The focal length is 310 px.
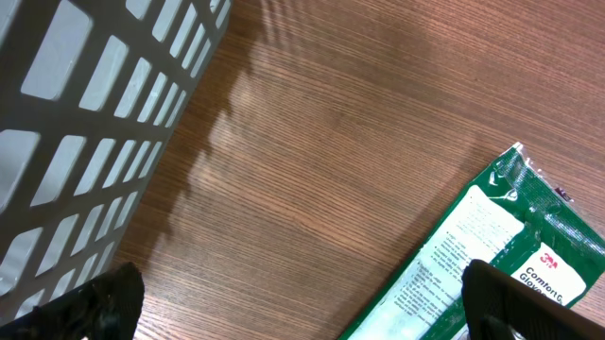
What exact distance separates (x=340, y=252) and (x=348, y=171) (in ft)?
0.221

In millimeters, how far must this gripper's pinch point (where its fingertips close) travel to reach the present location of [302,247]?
160

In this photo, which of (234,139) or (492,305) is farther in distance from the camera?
(234,139)

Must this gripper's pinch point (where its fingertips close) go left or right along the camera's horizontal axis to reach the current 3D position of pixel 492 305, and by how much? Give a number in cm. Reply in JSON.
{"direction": "right", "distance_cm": 4.8}

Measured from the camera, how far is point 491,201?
24.8 centimetres

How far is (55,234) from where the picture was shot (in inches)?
4.95

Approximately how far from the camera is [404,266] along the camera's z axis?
251 mm

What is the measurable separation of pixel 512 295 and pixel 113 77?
0.461ft

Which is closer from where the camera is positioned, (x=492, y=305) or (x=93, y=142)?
(x=492, y=305)

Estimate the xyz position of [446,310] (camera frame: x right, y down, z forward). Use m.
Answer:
(0.115, 0.112, 0.245)

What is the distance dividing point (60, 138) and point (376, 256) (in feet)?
0.739

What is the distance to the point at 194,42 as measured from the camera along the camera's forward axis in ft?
0.568

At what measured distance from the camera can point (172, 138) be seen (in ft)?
0.814

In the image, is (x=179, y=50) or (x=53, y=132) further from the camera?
(x=179, y=50)

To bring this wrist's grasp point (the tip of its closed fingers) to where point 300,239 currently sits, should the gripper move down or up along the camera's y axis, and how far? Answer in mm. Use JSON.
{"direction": "down", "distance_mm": 23}

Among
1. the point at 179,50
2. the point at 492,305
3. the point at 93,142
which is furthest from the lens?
the point at 179,50

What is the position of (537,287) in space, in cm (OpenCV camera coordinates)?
(18.9, 9.4, 24.5)

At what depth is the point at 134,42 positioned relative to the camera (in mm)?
114

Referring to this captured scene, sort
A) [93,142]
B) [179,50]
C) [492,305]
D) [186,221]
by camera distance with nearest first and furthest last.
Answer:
[492,305], [93,142], [179,50], [186,221]

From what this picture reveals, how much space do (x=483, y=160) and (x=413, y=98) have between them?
0.079 m

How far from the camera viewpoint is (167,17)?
12.9 centimetres

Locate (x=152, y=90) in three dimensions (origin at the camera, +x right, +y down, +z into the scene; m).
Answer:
(-0.074, -0.039, 0.149)

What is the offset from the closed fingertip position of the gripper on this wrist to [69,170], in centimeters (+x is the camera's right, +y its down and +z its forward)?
(-8.5, -3.4, 1.7)

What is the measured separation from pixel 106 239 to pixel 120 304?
0.439 ft

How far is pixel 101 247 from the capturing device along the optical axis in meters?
0.193

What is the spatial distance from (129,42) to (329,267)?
0.209 m

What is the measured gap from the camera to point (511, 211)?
249mm
